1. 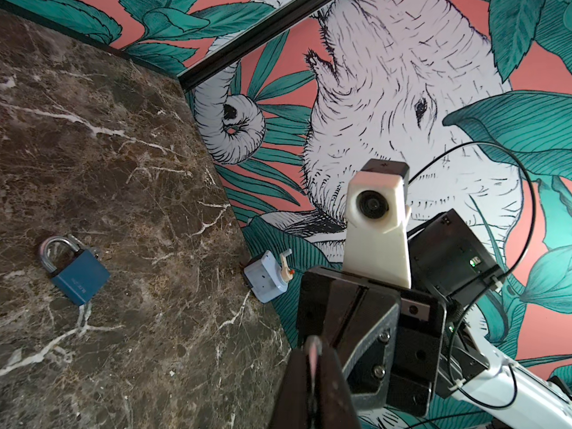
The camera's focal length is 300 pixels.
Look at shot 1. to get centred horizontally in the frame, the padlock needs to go right.
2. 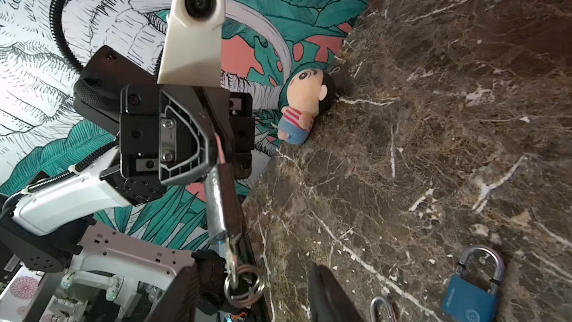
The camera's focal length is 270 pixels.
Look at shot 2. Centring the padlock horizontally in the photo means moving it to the left.
